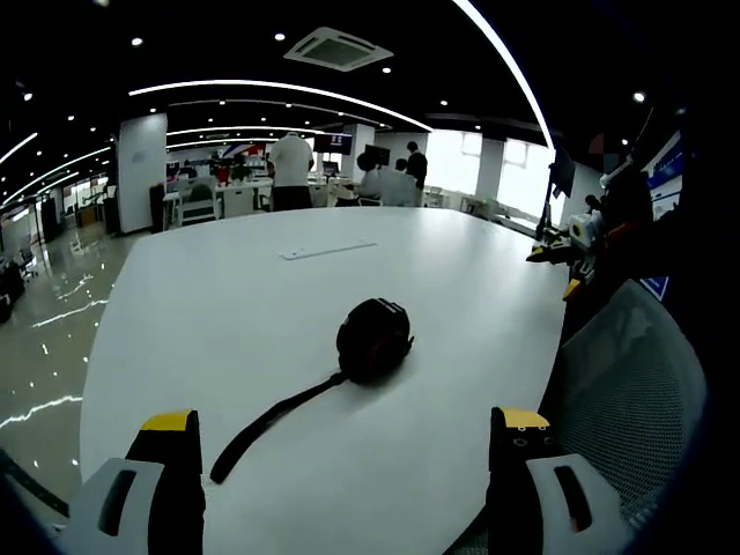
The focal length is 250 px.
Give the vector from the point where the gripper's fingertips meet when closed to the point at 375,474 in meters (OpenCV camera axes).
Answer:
(0.012, 0.096, 0.052)

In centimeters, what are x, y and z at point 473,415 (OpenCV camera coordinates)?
(12.9, 13.5, 22.5)

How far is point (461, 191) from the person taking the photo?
5.47 meters

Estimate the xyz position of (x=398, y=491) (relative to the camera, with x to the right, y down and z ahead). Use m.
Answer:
(0.034, 0.165, 0.153)

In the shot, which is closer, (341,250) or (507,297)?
(507,297)

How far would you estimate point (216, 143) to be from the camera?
5183mm

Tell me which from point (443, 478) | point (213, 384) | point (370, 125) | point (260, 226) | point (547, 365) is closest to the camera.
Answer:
point (443, 478)

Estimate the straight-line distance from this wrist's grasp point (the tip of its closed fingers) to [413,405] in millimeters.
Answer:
149

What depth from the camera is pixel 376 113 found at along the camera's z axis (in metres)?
5.22

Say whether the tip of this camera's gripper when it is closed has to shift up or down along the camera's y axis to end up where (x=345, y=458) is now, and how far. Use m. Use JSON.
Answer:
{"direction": "down", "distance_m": 0.086}

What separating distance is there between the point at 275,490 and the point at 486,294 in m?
0.53

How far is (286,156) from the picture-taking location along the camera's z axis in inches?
103.98

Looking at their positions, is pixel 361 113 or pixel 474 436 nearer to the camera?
pixel 474 436

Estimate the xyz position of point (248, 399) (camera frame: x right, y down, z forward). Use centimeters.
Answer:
(-11.3, 11.0, 22.1)

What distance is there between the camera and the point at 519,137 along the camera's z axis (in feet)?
12.65

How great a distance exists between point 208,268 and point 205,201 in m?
2.92

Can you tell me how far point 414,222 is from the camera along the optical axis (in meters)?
1.10

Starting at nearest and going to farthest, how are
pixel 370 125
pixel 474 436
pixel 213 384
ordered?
pixel 474 436 → pixel 213 384 → pixel 370 125

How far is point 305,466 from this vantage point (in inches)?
6.64

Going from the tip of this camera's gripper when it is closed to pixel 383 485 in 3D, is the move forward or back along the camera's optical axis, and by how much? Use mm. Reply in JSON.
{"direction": "forward", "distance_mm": 43}

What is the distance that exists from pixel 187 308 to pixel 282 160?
293.5cm

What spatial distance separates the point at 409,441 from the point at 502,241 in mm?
1175

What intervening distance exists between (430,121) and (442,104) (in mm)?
1384

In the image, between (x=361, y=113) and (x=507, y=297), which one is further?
(x=361, y=113)

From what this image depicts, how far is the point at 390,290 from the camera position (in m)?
0.46

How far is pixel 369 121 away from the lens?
19.083 ft

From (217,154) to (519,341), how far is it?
7.44m
